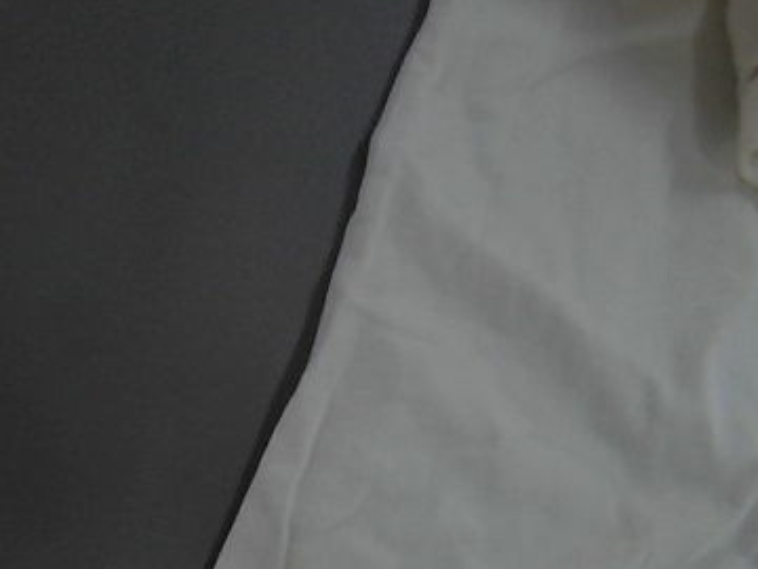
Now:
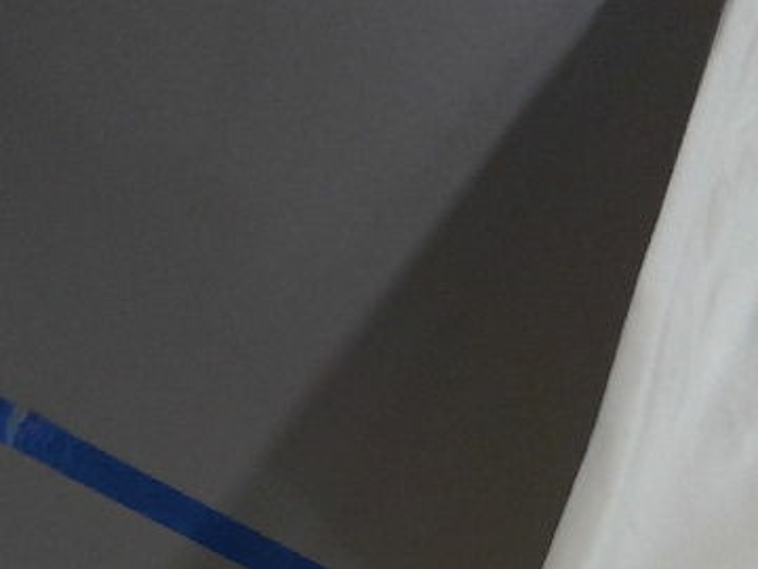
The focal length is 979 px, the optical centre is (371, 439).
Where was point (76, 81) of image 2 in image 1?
out of view
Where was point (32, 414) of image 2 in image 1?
out of view
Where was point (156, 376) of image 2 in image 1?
out of view
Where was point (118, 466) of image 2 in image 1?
out of view
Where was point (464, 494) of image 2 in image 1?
out of view
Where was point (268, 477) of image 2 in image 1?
out of view
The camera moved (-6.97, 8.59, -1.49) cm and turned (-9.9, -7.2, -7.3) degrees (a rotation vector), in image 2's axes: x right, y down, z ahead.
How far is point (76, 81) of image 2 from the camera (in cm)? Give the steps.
Match in image 1: out of view, so can't triangulate
Estimated depth ≈ 23.0 cm
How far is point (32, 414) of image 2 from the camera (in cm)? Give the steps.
Match in image 1: out of view, so can't triangulate
Estimated depth ≈ 24.0 cm
